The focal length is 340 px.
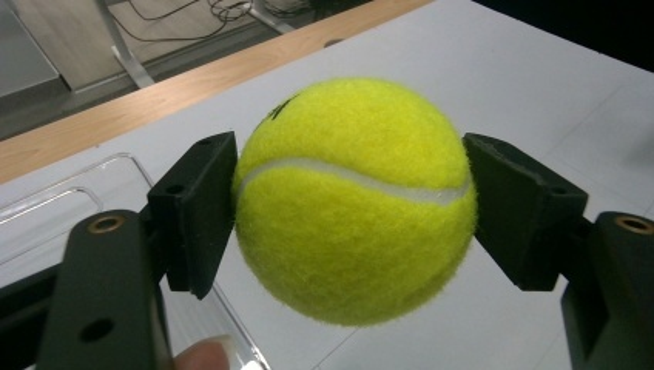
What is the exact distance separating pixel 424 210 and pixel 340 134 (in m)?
0.03

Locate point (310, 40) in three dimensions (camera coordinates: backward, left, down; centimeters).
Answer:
(-51.5, 2.5, -22.3)

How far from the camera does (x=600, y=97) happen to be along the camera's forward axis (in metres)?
0.41

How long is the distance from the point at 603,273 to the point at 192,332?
0.23m

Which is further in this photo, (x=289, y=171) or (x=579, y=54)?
(x=579, y=54)

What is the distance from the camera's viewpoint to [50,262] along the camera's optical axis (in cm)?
25.5

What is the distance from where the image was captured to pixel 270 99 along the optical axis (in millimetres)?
389

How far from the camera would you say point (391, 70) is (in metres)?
0.43

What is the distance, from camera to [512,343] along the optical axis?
0.23m

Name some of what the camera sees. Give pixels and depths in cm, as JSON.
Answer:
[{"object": "white table", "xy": [540, 93], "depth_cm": 41.1}, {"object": "tennis ball", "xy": [355, 201], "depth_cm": 7.5}]

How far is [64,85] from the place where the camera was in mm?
1442

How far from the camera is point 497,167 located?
3.57 inches

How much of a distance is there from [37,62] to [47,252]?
158.8 centimetres

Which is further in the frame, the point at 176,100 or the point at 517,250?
the point at 176,100

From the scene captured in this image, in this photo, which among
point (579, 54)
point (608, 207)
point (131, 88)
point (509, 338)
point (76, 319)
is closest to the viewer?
point (76, 319)

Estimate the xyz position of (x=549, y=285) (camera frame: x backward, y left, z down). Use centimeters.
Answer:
(-8.2, -5.5, 2.5)

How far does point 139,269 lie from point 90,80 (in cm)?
184.9

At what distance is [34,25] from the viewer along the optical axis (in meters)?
1.64
